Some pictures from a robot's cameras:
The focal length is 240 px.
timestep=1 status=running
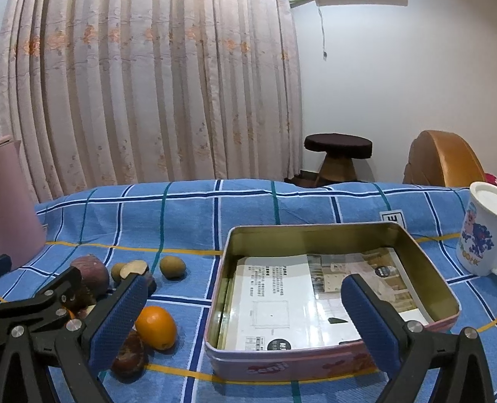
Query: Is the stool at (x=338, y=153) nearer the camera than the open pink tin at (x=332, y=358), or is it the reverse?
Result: The open pink tin
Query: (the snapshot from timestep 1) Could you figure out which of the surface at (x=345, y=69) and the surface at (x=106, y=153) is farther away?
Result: The surface at (x=345, y=69)
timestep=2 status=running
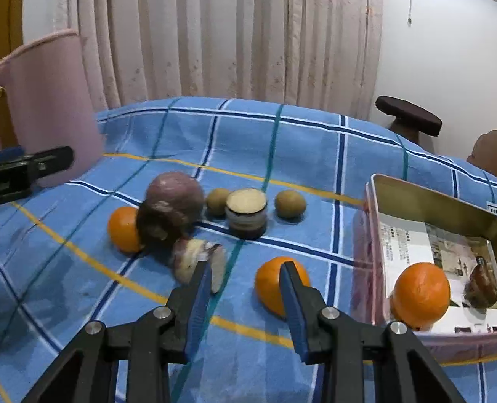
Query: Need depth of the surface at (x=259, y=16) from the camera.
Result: Approximately 0.943 m
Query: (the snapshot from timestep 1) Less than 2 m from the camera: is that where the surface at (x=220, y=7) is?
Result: Yes
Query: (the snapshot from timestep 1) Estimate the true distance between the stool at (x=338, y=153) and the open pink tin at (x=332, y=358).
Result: Approximately 1.921 m
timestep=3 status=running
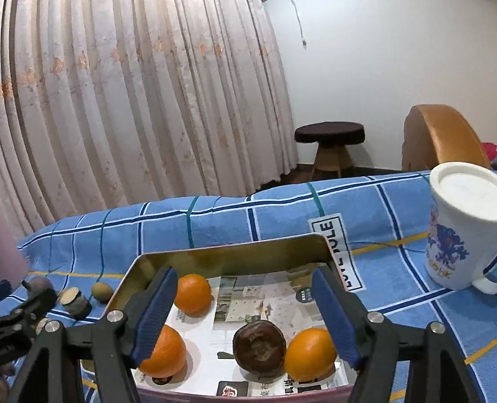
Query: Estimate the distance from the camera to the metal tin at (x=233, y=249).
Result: Approximately 0.230 m
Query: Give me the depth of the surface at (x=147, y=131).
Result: Approximately 1.169 m
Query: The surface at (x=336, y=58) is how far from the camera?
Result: Approximately 1.851 m
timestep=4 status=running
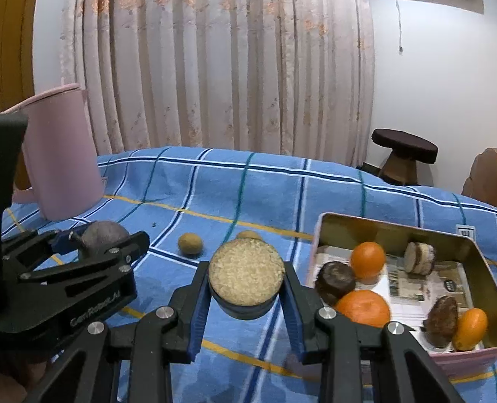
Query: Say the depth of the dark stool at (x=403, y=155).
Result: Approximately 1.573 m
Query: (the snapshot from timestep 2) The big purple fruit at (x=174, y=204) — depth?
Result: Approximately 0.165 m
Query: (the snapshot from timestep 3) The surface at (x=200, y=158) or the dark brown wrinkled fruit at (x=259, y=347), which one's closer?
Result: The dark brown wrinkled fruit at (x=259, y=347)
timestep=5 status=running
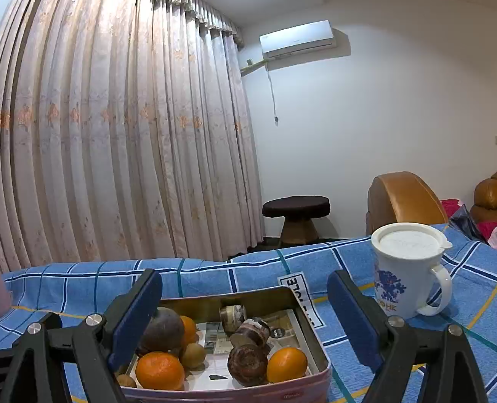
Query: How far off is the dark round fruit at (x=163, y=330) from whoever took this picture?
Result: Approximately 0.186 m
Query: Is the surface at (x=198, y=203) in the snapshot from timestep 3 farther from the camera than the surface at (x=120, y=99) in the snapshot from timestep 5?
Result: No
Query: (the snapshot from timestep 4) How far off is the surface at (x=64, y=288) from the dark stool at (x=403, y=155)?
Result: Approximately 2.052 m
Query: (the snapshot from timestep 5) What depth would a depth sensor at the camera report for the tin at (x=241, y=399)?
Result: Approximately 0.125 m
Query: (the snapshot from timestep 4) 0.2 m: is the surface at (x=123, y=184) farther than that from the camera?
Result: Yes
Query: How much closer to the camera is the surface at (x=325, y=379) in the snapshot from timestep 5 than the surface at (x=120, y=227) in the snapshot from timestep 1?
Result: 0.185 m
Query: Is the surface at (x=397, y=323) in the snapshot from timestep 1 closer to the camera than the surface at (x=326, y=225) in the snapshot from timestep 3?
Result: Yes
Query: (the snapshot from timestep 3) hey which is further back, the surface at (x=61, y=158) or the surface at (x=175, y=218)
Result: The surface at (x=61, y=158)
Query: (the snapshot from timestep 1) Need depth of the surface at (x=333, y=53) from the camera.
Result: Approximately 1.931 m
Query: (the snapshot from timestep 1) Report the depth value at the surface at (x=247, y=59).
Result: Approximately 1.551 m
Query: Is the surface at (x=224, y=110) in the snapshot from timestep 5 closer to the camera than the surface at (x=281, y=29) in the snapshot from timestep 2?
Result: No
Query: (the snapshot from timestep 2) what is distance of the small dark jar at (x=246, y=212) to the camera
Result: Approximately 0.180 m
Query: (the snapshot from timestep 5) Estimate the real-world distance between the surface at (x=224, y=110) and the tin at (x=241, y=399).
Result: Approximately 2.256 m
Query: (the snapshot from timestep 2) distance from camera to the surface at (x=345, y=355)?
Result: Approximately 0.053 m
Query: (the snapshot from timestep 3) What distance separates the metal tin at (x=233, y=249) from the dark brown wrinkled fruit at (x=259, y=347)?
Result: Approximately 0.107 m
